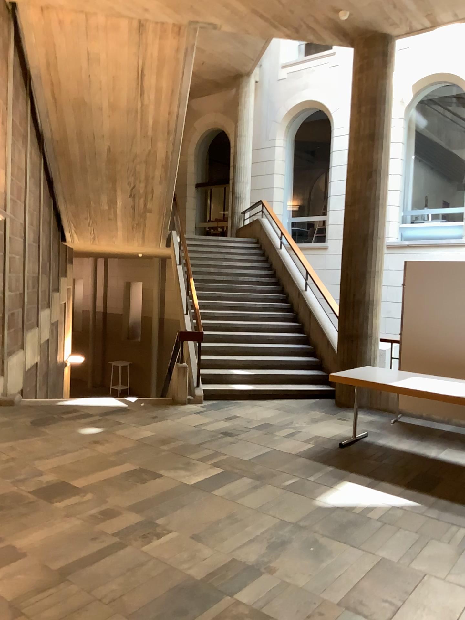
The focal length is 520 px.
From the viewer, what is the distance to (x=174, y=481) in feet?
13.2

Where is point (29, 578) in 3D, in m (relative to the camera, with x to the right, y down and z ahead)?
(-1.06, 1.44, 2.71)

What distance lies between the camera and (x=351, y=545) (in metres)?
3.16

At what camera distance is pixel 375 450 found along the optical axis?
4867 mm

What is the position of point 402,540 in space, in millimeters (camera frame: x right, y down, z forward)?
(1068, 1483, 3242)

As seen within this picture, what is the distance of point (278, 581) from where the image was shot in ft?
9.03

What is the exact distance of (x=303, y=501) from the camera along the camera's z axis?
3758 mm

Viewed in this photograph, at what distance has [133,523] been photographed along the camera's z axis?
334 cm

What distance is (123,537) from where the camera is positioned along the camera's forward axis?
124 inches

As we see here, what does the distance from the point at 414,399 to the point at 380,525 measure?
4.91 ft

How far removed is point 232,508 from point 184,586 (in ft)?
3.11

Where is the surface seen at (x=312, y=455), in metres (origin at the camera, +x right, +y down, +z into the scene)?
(0.73, 1.38, 4.70)

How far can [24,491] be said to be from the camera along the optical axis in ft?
12.2

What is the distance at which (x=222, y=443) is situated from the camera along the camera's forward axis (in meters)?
4.96
